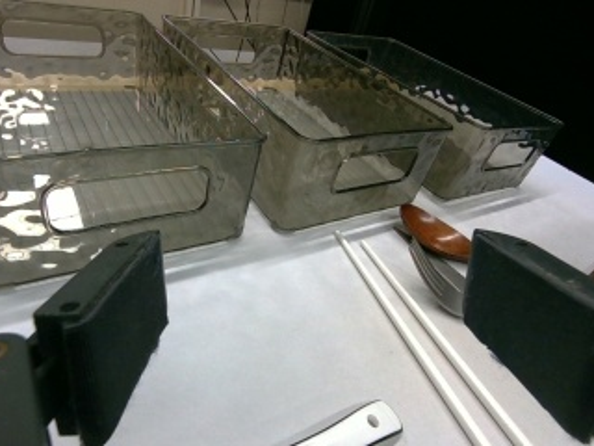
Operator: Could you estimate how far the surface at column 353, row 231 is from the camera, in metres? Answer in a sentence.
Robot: The depth of the surface at column 353, row 231 is 0.32m.
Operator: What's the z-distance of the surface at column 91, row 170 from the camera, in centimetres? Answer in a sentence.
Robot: The surface at column 91, row 170 is at a depth of 18cm.
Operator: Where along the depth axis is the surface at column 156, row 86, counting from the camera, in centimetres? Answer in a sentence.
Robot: The depth of the surface at column 156, row 86 is 37cm.
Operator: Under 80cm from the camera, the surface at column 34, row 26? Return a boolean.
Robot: True
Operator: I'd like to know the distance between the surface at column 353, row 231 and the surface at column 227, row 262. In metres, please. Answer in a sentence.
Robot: The surface at column 227, row 262 lies at a distance from the surface at column 353, row 231 of about 0.11m.
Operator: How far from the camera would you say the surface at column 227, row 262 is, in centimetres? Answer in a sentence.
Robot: The camera sees the surface at column 227, row 262 at a depth of 25cm.
